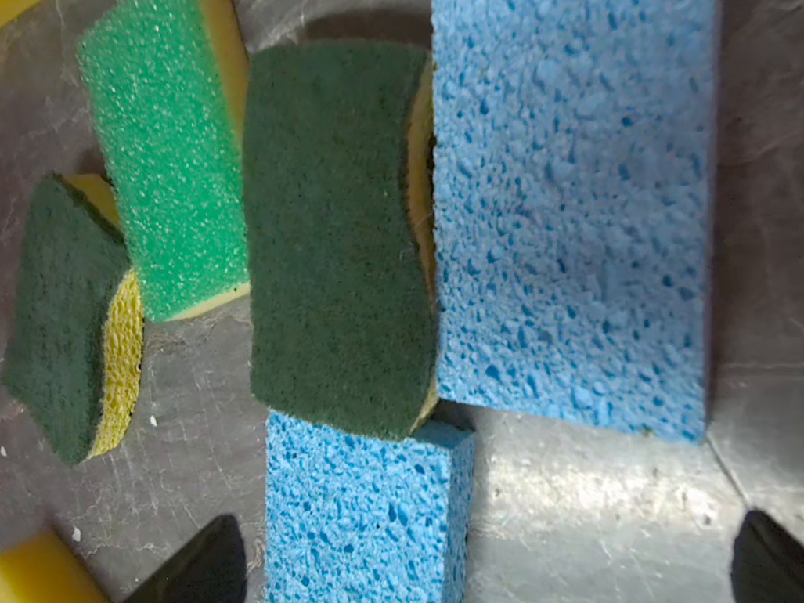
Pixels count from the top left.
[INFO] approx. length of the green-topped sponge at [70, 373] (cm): 12
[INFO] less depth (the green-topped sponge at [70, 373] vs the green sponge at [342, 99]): green sponge
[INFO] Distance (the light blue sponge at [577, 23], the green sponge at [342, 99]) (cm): 7
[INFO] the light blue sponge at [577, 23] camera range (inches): 5
